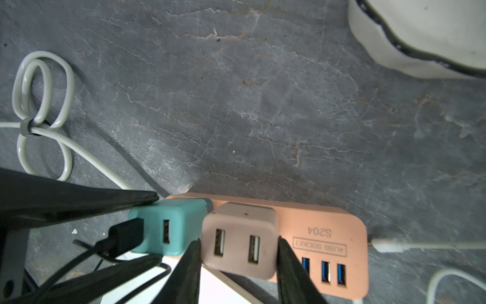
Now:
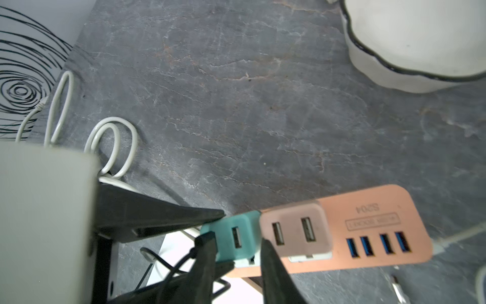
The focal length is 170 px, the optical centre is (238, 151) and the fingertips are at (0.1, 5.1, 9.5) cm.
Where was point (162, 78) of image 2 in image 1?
[105, 26]
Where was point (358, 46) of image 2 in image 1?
[360, 6]
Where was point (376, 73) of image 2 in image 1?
[378, 48]
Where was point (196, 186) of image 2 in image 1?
[157, 171]
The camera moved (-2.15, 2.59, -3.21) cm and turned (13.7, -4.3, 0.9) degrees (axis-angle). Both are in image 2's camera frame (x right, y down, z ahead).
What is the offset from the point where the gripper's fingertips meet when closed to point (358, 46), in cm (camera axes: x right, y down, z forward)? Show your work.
In image 1: (360, 6)
Lens distortion: small, but non-square pixels can throw off triangulation
Depth by eye ≈ 13.3 cm
Right of the camera ≈ 9.4 cm
Down from the camera ≈ -7.6 cm
From the fingertips = (right, down, depth) - fingertips = (9.4, -7.6, 13.3) - (0.1, 5.1, 9.5) = (9.3, -12.7, 3.8) cm
Between the fingers? no
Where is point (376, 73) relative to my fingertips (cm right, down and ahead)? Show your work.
In image 1: (378, 48)
Lens distortion: small
Without the rotation = (378, 48) rotated by (-13.7, 4.3, -0.9) degrees = (382, 91)
Shift in y = 91 - 73 = 18 px
Pixels from centre = 91 - 151 = -60 px
Depth = (focal length · move down - pixels from centre · move ahead) / shift = (170 · 2.59 - (-60) · (-3.21)) / 18 = (440.3 - 192.6) / 18 = 247.7 / 18 = 13.8 cm
Right of the camera ≈ 11.3 cm
Down from the camera ≈ -5.9 cm
From the fingertips = (right, down, depth) - fingertips = (11.3, -5.9, 13.8) - (0.1, 5.1, 9.5) = (11.2, -11.0, 4.3) cm
Between the fingers? no
